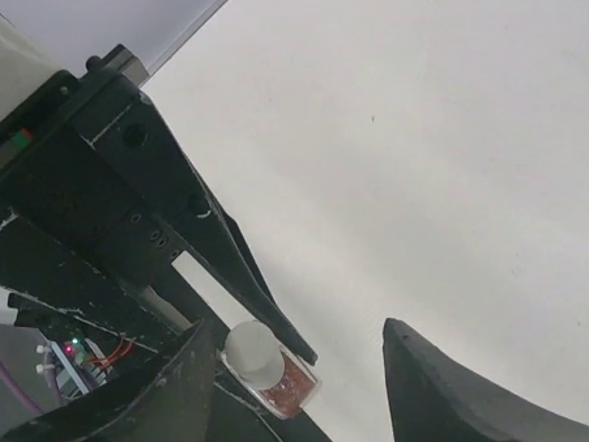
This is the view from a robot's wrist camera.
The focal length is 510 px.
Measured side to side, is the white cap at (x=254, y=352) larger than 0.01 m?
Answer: yes
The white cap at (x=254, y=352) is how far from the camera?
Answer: It's 17.9 cm away.
